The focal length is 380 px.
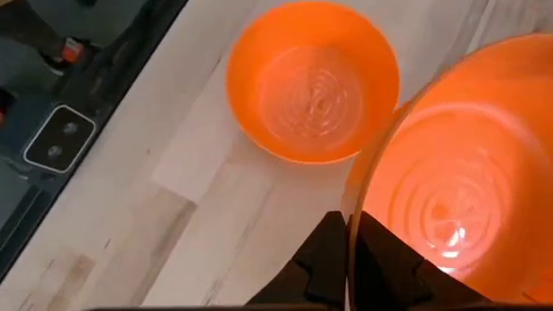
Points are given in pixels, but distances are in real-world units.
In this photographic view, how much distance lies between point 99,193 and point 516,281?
0.280 metres

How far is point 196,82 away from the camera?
31.4 centimetres

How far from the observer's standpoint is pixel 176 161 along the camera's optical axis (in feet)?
0.983

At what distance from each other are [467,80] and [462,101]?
0.011 metres

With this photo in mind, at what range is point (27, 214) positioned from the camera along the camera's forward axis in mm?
297

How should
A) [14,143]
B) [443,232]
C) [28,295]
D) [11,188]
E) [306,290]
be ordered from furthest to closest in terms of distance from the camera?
[11,188], [28,295], [14,143], [443,232], [306,290]

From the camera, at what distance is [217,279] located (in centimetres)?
27.7

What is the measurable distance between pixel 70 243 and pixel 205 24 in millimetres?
202

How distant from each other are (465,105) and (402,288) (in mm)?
95

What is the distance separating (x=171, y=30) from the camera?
0.327 meters

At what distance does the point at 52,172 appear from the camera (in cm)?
28.3

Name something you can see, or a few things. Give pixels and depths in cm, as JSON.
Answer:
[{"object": "lifted orange bowl", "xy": [492, 186], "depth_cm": 13.9}]

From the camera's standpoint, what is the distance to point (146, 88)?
1.035 ft

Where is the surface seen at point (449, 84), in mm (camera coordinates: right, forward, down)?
(58, 122, -24)

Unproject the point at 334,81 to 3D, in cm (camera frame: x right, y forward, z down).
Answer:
(4.8, 30.5, -6.0)

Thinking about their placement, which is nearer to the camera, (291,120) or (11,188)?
(291,120)

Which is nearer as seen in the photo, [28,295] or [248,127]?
[248,127]

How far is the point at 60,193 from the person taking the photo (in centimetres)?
30.1
